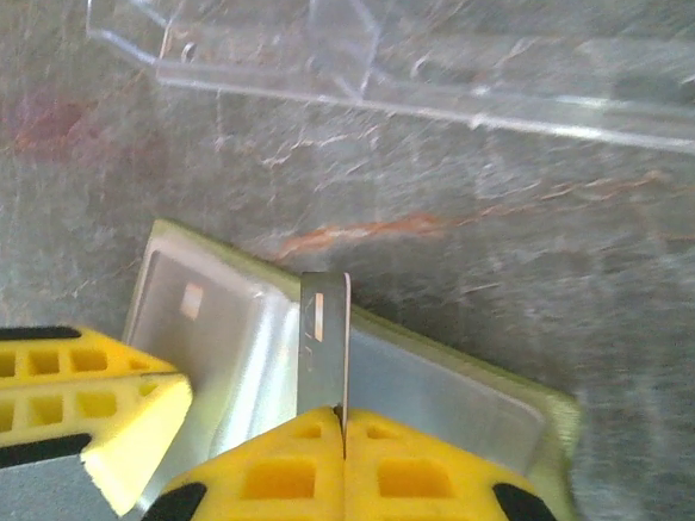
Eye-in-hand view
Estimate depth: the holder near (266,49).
0.156 meters.
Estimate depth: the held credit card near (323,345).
0.101 meters.
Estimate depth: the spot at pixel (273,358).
0.139 meters.
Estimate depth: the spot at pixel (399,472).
0.071 meters.
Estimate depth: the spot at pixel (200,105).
0.174 meters.
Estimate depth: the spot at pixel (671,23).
0.097 meters.
